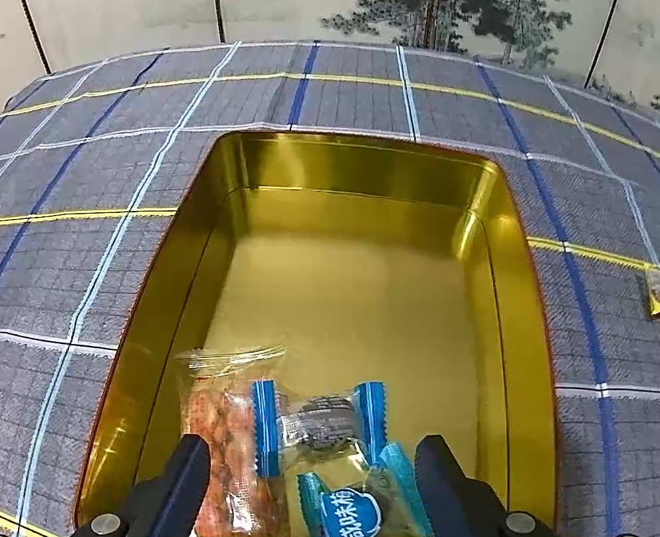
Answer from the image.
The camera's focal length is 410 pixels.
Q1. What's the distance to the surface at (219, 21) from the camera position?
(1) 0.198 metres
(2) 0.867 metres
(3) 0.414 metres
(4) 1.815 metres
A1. 2

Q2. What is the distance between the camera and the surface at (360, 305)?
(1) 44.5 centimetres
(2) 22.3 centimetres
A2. 2

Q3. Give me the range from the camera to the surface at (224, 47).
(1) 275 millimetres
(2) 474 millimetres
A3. 2

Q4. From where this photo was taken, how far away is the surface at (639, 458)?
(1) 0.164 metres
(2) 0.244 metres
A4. 1

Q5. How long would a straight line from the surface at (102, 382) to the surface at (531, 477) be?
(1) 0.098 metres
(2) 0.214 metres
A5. 2

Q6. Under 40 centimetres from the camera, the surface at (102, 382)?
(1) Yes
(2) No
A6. 1

